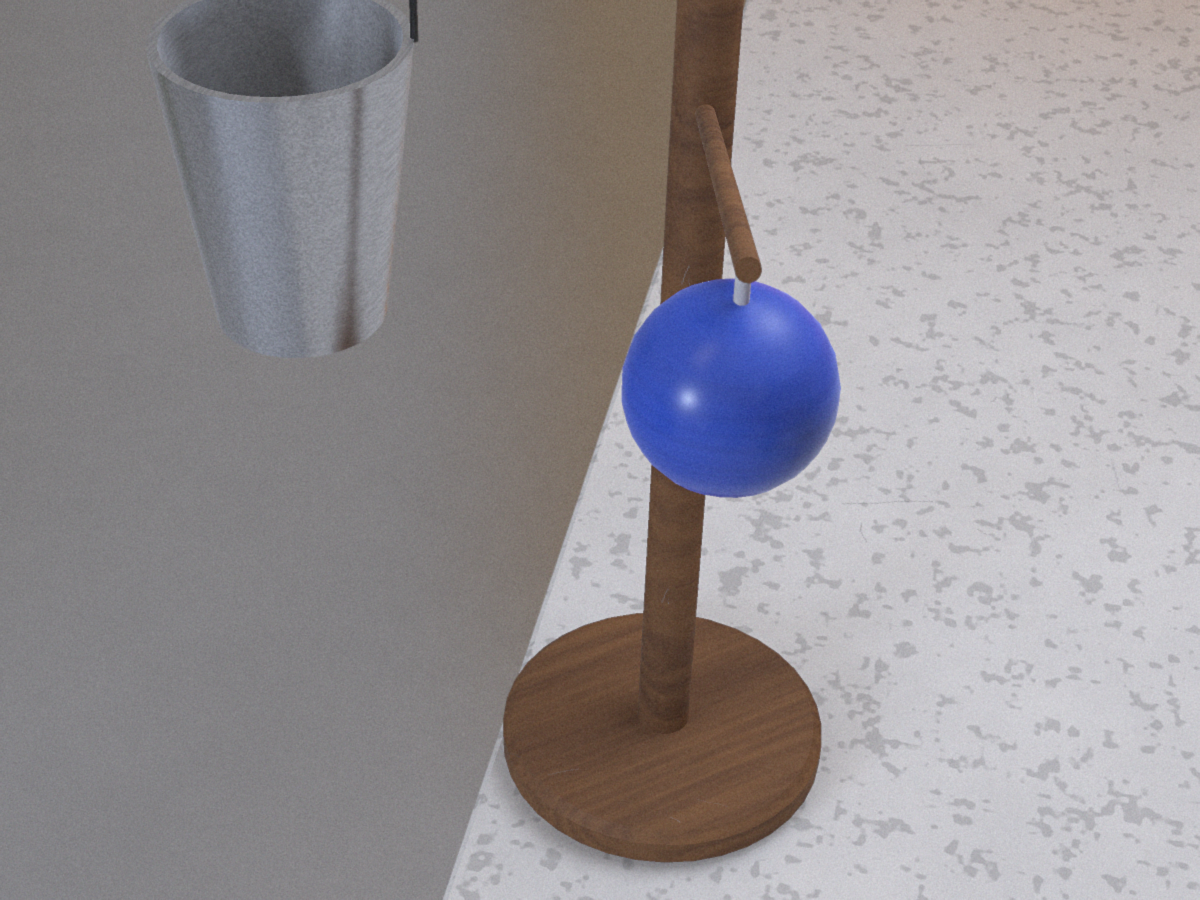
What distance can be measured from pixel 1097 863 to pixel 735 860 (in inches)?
4.42

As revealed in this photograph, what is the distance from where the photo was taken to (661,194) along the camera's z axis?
2152 millimetres

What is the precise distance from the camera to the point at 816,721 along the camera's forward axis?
0.651 metres

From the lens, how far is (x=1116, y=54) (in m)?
1.051

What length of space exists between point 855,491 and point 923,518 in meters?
0.028

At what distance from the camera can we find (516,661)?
1.591 m

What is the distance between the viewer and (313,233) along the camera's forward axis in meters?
0.552

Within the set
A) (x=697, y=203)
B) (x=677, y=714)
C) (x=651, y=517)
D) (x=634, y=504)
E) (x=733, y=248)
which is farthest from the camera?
(x=634, y=504)

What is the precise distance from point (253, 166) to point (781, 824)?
260mm

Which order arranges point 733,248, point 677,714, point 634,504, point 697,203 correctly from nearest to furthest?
1. point 733,248
2. point 697,203
3. point 677,714
4. point 634,504

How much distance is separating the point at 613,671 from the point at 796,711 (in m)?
0.061

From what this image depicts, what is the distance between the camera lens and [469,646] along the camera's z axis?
63.10 inches

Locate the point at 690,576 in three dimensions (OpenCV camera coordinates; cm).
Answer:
(2.7, 3.8, 60.3)

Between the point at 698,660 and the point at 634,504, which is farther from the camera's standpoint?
the point at 634,504

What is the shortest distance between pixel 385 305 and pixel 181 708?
3.309 ft

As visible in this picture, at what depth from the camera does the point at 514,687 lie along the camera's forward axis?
66.0cm

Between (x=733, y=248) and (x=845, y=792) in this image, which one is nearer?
(x=733, y=248)

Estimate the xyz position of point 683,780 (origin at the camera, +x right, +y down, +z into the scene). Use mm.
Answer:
(26, 103, 627)

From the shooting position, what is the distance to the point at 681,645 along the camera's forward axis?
620 millimetres

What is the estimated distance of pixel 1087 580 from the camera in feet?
2.386

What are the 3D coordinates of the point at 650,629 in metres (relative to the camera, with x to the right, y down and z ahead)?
(0.015, 0.055, 0.618)

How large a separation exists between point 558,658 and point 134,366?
1295 millimetres

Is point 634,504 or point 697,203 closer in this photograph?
point 697,203
